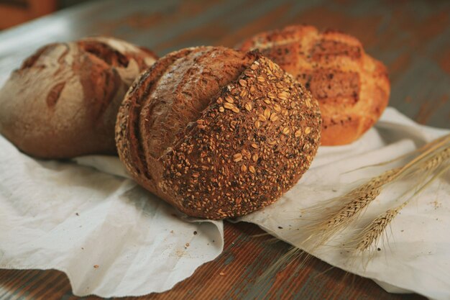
Teleop here, how wide is the golden baked bread at (216, 132) so I can set the jaws? Tell me briefly.
Measured across, the golden baked bread at (216, 132) comes to 0.185 m.
How much distance separates the camera from the golden baked bread at (216, 132)? Tell me briefly.
Along the camera's viewing axis, the golden baked bread at (216, 132) is 0.652 m out.
